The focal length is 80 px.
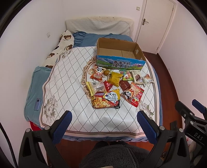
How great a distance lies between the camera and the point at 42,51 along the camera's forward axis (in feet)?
2.639

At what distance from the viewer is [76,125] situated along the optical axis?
1.007 ft

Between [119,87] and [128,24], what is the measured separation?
1.630 meters

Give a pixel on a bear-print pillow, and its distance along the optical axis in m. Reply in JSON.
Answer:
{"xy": [62, 47], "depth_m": 1.067}

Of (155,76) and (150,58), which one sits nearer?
(155,76)

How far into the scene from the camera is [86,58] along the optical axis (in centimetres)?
49.0

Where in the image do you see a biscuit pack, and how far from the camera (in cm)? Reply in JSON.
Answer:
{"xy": [136, 76], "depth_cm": 41.3}

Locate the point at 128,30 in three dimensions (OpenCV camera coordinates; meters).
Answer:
(0.523, -1.252, 1.342)

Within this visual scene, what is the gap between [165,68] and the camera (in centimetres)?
170.8

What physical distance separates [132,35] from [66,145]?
8.065 feet

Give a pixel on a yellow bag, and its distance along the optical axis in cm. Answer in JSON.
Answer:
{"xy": [114, 78], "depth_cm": 39.6}

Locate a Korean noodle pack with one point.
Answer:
(106, 100)

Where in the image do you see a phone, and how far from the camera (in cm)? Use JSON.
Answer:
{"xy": [37, 104], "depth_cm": 51.8}

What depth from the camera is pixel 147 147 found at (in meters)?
0.812

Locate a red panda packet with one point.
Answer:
(133,94)

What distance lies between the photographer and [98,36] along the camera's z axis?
1.353 m

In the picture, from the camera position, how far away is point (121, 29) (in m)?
1.338

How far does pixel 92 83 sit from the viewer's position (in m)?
0.392

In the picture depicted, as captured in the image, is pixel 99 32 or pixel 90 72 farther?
pixel 99 32

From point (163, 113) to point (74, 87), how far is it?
5.011ft

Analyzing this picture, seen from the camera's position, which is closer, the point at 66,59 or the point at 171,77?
the point at 66,59

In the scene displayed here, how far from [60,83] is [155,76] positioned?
1.974 ft

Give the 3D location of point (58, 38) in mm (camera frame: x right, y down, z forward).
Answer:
(-895, -960, 1109)
